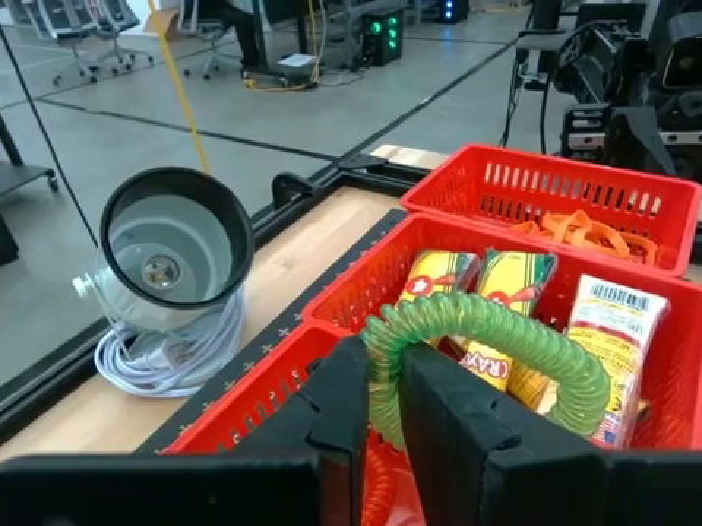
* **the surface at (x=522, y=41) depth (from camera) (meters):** 1.041
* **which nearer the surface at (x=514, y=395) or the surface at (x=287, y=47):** surface at (x=514, y=395)
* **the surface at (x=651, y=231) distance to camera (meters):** 0.315
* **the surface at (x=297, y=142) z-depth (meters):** 3.379
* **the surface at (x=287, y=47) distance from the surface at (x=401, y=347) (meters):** 5.519
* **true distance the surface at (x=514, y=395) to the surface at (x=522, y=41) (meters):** 1.025
